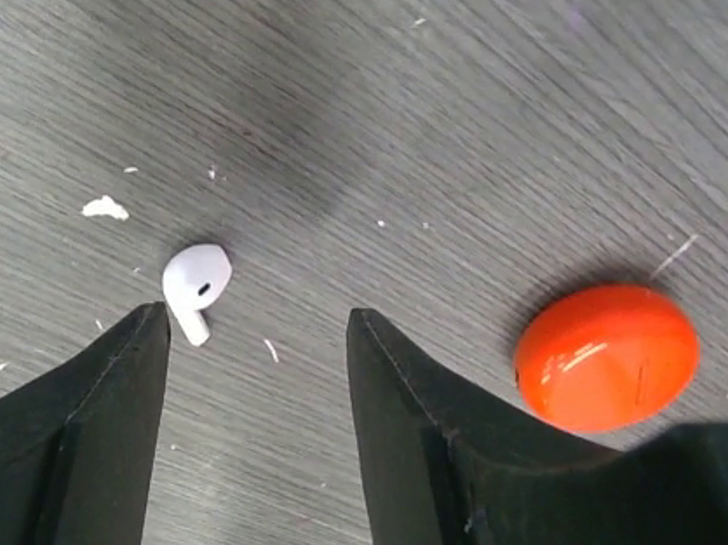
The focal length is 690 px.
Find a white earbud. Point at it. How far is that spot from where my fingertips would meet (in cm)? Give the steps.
Where the fingertips would meet: at (255, 318), depth ≈ 14.9 cm
White earbud: at (195, 275), depth ≈ 17.0 cm
Ahead = object depth - fingertip depth = 17.0 - 14.9 = 2.1 cm
Right of the fingertips ≈ -1.5 cm
Down from the fingertips ≈ -0.8 cm
Total distance = sqrt(ahead^2 + right^2 + down^2) = sqrt(2.1^2 + (-1.5)^2 + (-0.8)^2) = 2.7 cm
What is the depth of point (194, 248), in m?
0.170
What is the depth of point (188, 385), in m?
0.202
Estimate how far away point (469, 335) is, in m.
0.199
